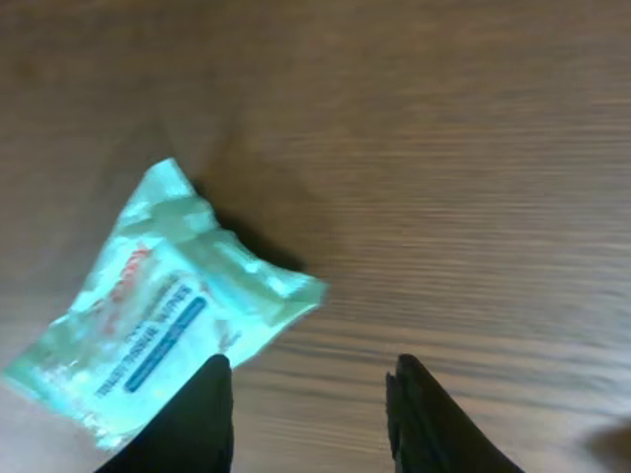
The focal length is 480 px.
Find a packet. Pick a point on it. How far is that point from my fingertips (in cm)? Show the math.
Where the fingertips would meet: at (302, 381), depth ~ 9.5 cm
Packet: at (182, 301), depth ~ 17.2 cm
Ahead = object depth - fingertip depth = 17.2 - 9.5 = 7.7 cm
Right of the fingertips ~ -4.4 cm
Down from the fingertips ~ -0.1 cm
Total distance = sqrt(ahead**2 + right**2 + down**2) = sqrt(7.7**2 + (-4.4)**2 + (-0.1)**2) = 8.9 cm
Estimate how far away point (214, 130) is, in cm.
18.9
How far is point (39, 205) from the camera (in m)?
0.221
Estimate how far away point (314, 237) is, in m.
0.189
